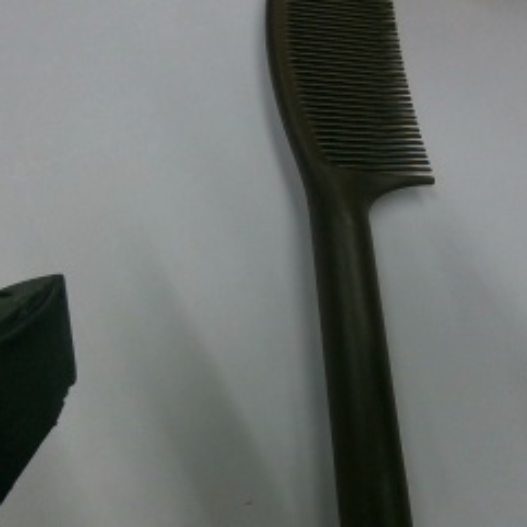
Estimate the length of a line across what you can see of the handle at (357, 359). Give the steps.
True size ~ 1.8 cm
Endpoints: (326, 363), (387, 357)
Size in the image = sqrt((387 - 326)**2 + (363 - 357)**2) = 61 px
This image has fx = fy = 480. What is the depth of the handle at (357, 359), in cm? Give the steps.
Distance = focal length * true size / size in the image = 480 * 1.8 / 61 = 14.2 cm
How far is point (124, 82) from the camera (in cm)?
16.7
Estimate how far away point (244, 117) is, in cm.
16.8
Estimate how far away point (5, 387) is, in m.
0.065
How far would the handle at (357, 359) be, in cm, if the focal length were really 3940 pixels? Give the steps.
Distance = focal length * true size / size in the image = 3940 * 1.8 / 61 = 116.3 cm
